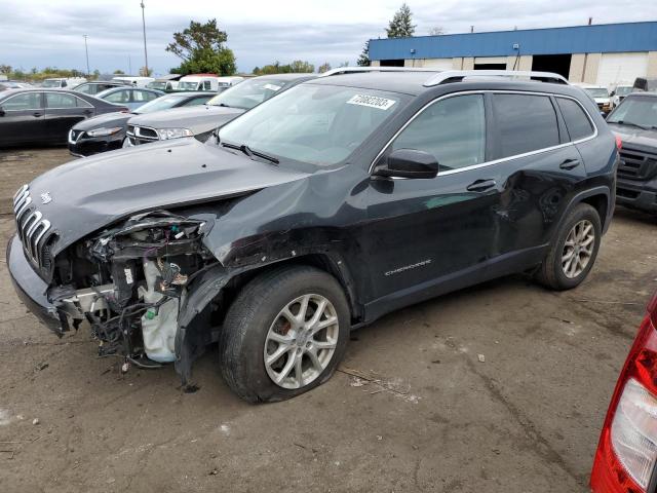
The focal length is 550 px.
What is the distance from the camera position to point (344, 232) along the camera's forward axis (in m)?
3.21

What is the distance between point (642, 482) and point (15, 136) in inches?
563

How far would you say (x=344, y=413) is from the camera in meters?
3.15

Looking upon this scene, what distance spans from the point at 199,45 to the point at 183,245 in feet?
171

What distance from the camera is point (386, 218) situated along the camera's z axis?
338 centimetres

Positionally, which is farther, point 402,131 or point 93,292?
point 402,131

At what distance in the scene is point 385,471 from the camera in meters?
2.70

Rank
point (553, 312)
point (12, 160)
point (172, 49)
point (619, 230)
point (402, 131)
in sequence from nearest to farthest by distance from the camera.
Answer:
point (402, 131)
point (553, 312)
point (619, 230)
point (12, 160)
point (172, 49)

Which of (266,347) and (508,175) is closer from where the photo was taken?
(266,347)

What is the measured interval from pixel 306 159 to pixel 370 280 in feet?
2.81

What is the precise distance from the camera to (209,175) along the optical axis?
322 cm

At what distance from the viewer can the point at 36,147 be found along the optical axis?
45.5 feet

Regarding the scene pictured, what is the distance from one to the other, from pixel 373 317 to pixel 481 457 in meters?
1.07

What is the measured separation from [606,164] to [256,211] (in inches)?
135

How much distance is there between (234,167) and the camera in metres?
3.37

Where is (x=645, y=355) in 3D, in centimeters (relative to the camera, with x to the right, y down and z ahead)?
(90, 31, 158)

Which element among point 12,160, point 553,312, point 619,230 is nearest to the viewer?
point 553,312

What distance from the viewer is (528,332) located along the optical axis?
424 centimetres

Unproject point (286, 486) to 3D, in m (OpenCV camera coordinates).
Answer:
(-0.20, 1.13, 2.61)

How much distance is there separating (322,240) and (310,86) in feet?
5.83

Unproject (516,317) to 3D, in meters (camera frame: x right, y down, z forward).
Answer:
(1.52, 0.58, 4.48)

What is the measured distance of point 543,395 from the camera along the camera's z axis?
3.40 m

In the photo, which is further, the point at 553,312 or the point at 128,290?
the point at 553,312
